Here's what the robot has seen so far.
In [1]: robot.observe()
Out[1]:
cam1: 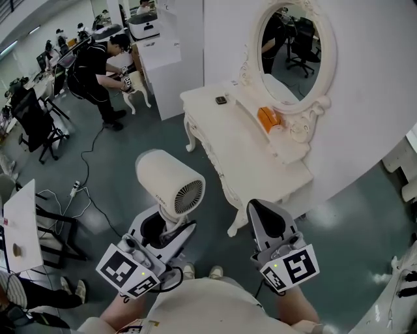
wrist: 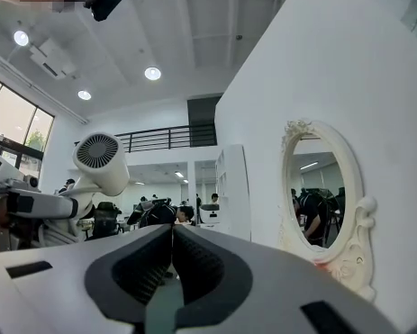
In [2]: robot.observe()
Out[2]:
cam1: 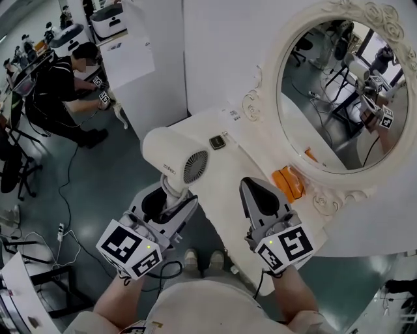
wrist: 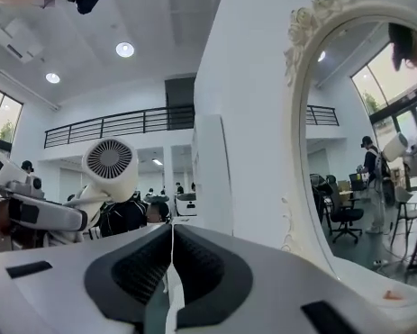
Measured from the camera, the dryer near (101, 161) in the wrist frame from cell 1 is 14 cm away.
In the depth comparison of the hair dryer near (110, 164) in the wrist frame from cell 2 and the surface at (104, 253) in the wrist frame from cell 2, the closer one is the surface at (104, 253) in the wrist frame from cell 2.
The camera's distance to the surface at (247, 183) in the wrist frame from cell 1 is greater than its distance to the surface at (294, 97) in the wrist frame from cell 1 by 101 cm.
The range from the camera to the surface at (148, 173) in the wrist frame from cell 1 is 481 cm.
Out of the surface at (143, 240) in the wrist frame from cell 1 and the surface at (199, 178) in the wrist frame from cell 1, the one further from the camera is the surface at (199, 178) in the wrist frame from cell 1.
